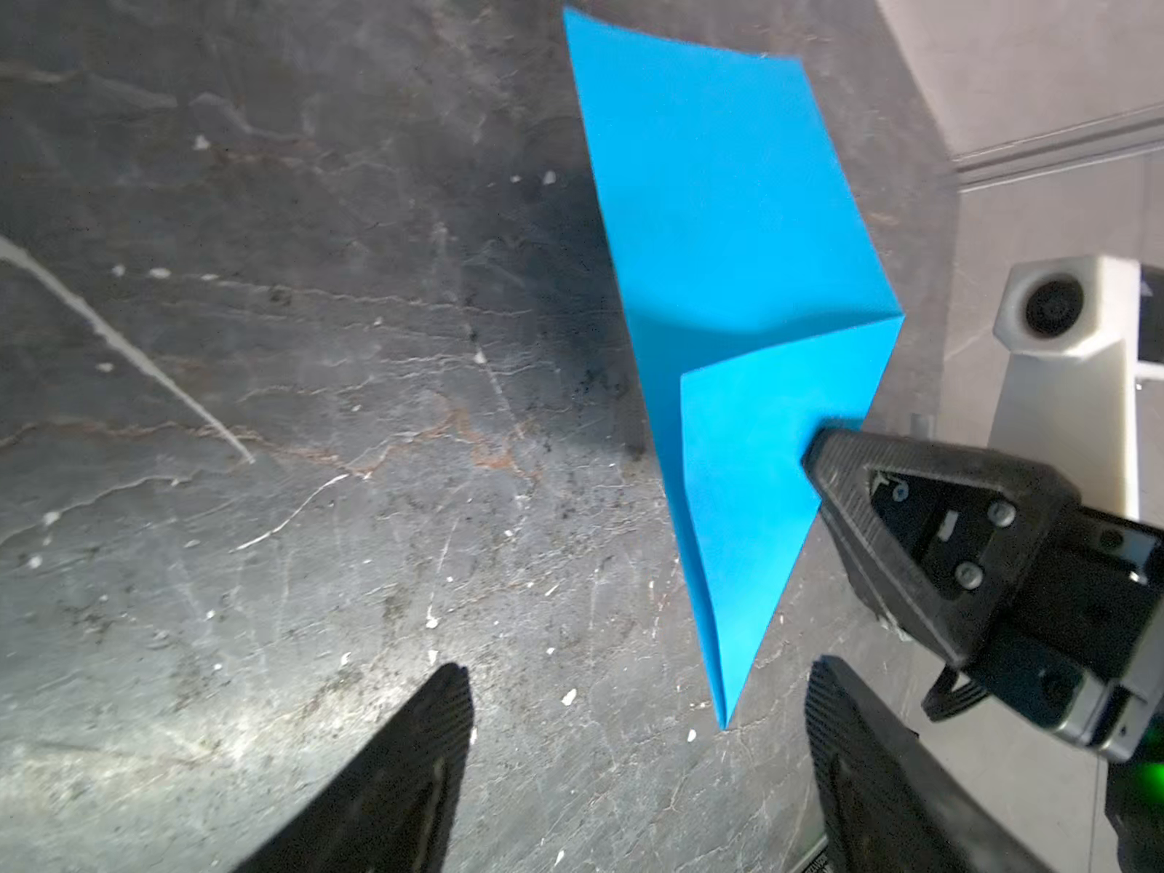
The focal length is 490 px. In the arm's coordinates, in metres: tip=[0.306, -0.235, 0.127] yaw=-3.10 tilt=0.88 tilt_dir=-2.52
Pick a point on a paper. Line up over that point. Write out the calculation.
Paper: at (760, 307)
Going straight down, the gripper lands at: (405, 561)
Gap right in the picture ~ 0.060 m
Gap up in the picture ~ 0.078 m
Picture right, in the arm's axes = (cos(yaw), sin(yaw)) = (cos(-3.10), sin(-3.10)) = (-0.999, -0.042)
Picture up, in the arm's axes = (-sin(yaw), cos(yaw)) = (0.042, -0.999)
Move = gap right * picture right + gap up * picture up = 0.060 * (-0.999, -0.042) + 0.078 * (0.042, -0.999) = (-0.057, -0.080) m
Goal = tip + move = (0.306, -0.235) + (-0.057, -0.080) = (0.249, -0.315) m
Length of the move = sqrt((-0.057)**2 + (-0.080)**2) = 0.098 m
Lined up to begin with (within 0.02 m)? 0.098 >= 0.02, so no
